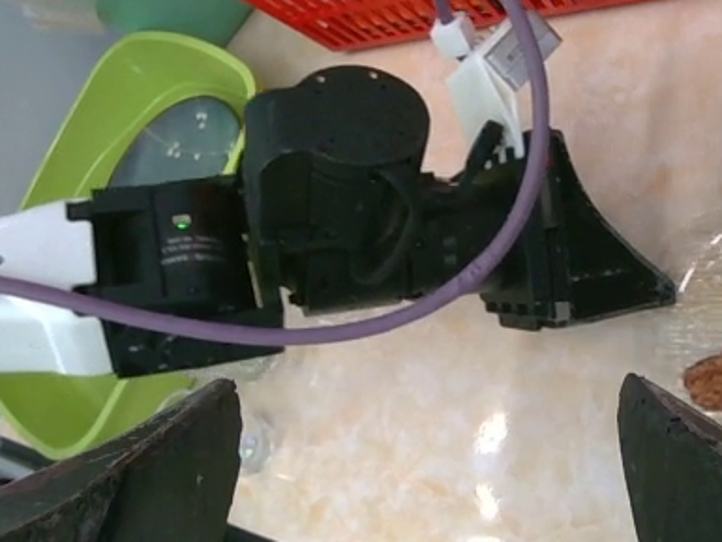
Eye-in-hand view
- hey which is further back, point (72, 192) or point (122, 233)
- point (72, 192)
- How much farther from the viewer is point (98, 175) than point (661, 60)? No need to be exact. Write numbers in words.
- three hundred twenty-three millimetres
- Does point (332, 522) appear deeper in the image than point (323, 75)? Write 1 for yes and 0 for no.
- 1
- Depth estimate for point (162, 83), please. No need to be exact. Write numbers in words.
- seven hundred forty-eight millimetres
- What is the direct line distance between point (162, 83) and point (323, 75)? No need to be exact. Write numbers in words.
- four hundred ninety-nine millimetres
